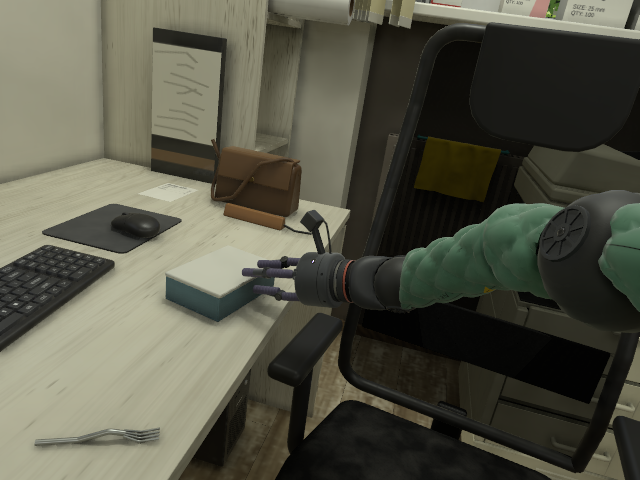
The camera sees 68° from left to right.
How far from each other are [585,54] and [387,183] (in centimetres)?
35.9

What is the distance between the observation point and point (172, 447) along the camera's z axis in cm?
50.8

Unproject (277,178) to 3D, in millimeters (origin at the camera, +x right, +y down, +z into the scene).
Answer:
(-108, -157, 1213)

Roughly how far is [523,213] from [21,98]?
1.256m

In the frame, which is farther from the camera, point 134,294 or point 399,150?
point 399,150

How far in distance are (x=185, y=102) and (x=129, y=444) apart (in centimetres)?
107.6

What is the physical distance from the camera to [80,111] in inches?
55.23

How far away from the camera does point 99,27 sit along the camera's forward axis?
140.3cm

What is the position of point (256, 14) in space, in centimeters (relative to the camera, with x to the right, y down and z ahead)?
(-17.2, -61.1, 129.2)

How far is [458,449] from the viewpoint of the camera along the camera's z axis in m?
0.889

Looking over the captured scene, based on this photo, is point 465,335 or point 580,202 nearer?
point 580,202

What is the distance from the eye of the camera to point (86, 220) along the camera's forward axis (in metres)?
1.032

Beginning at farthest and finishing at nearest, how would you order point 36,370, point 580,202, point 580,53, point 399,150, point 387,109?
point 387,109 → point 399,150 → point 580,53 → point 36,370 → point 580,202

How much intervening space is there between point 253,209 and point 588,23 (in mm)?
1216

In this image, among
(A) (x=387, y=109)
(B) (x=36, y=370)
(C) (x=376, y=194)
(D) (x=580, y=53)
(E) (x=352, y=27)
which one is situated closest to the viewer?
(B) (x=36, y=370)

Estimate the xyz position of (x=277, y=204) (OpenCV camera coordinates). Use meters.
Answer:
(-0.110, -0.092, 1.234)

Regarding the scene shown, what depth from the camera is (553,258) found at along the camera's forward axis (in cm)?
32.6

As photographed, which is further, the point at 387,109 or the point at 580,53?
the point at 387,109

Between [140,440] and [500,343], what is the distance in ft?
2.036

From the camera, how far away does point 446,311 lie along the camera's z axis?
2.873 ft

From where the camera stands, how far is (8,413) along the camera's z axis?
0.519m

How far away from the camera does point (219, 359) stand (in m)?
0.658

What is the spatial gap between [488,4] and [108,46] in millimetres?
1370
